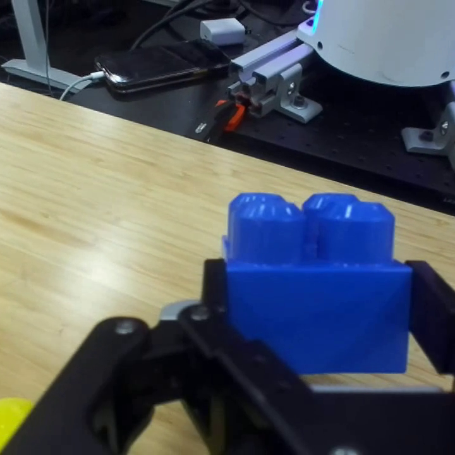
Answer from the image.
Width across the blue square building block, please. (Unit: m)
0.060 m
